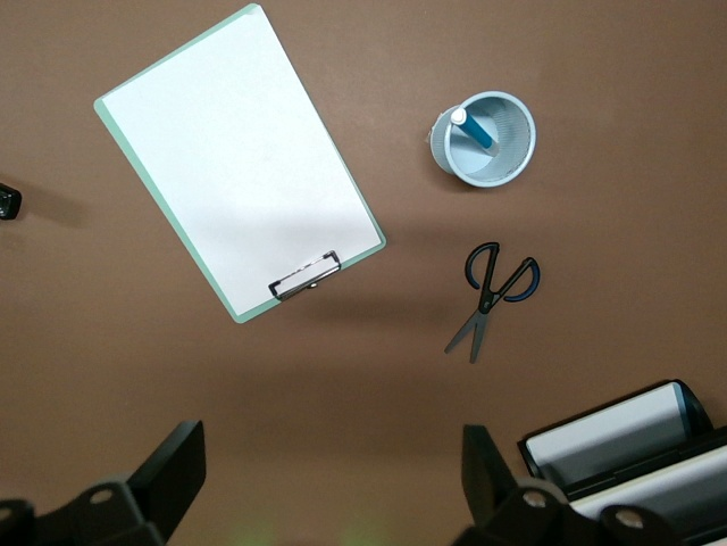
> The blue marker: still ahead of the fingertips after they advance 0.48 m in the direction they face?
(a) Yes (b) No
(b)
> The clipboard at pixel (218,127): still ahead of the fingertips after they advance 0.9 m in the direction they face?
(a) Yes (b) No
(b)
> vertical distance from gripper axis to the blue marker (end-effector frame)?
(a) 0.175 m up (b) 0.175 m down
(a)
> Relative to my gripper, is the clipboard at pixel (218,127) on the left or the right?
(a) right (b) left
(b)
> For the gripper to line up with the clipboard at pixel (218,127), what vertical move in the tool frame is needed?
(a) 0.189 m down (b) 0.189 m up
(b)
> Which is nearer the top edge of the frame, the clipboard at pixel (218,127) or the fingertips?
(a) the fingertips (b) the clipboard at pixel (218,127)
(b)
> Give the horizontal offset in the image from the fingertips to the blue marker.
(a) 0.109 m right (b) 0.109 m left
(a)
